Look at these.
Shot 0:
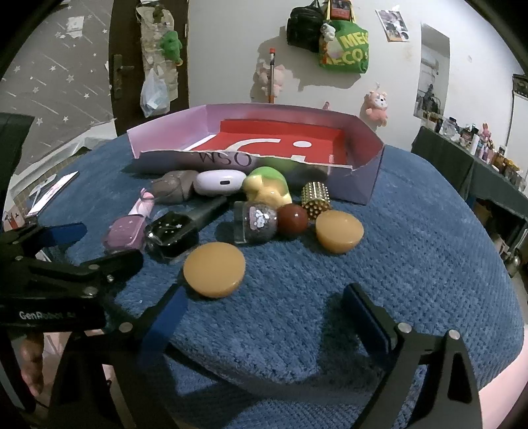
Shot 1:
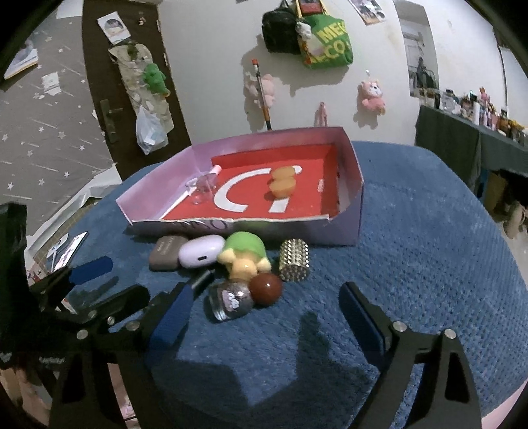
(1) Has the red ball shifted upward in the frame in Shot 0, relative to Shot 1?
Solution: yes
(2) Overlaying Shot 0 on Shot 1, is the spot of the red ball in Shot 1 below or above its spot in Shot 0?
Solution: below
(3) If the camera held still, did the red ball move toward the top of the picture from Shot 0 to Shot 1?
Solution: no
